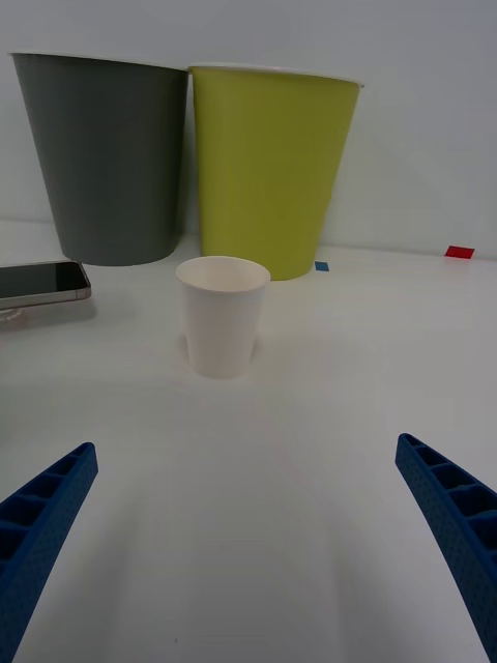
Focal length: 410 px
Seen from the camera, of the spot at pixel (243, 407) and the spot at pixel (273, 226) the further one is the spot at pixel (273, 226).
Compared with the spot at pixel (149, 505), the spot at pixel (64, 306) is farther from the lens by 19.9 centimetres.
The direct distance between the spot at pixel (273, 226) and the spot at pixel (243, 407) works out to 25.9 centimetres.
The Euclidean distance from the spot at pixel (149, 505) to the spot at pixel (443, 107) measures 62.6 centimetres.
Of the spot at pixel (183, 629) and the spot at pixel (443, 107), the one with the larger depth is the spot at pixel (443, 107).
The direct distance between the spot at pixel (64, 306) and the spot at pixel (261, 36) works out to 43.2 centimetres.
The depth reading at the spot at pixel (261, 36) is 53.0 centimetres.
